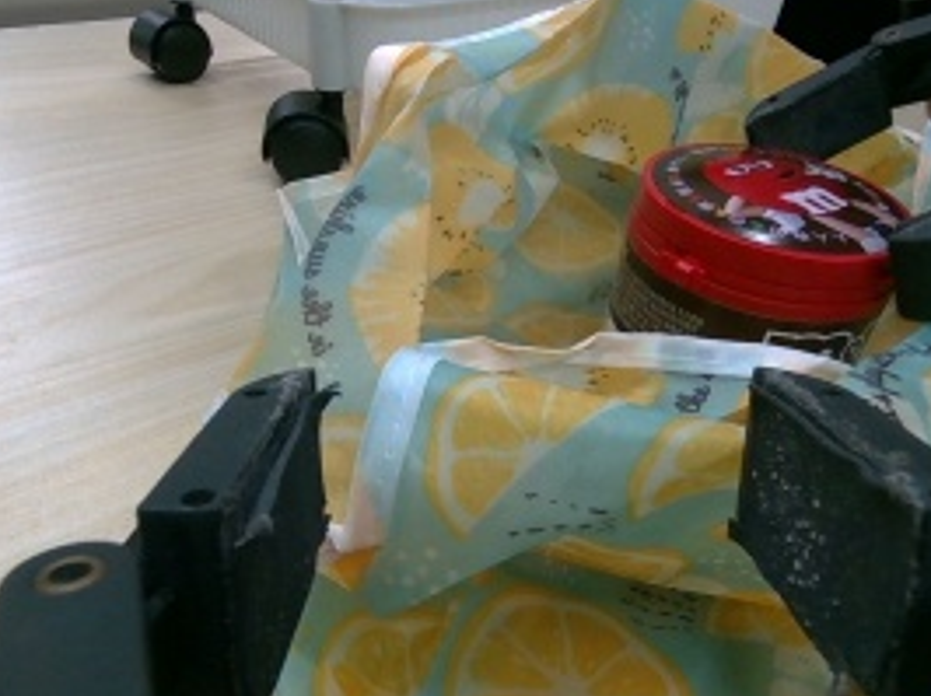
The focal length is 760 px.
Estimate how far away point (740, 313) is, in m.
0.16
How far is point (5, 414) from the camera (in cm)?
20.6
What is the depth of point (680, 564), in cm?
12.0
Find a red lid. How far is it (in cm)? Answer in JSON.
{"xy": [764, 229], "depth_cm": 16.1}
